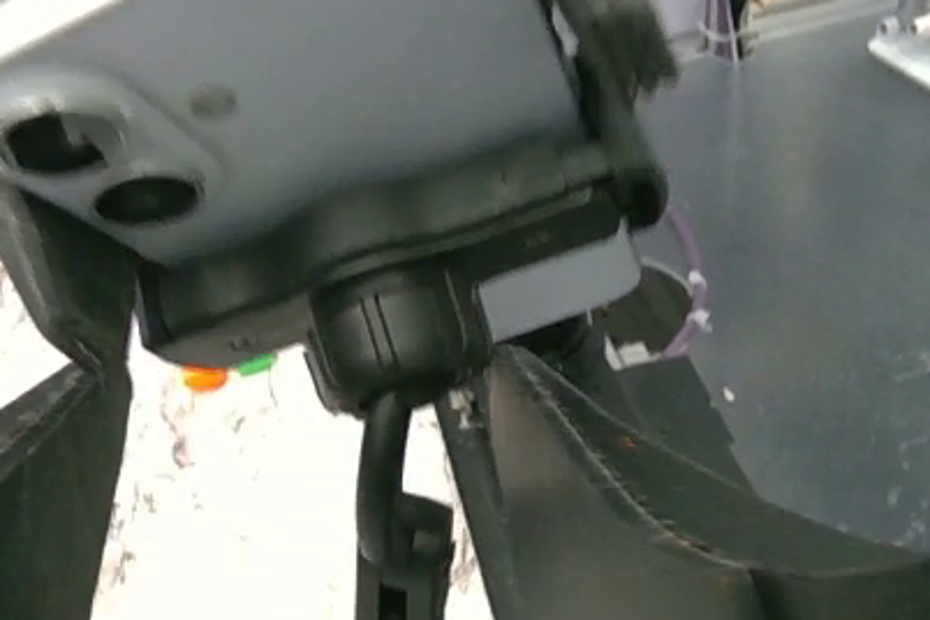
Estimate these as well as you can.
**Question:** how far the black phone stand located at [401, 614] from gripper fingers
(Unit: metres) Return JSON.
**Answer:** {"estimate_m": 0.050}

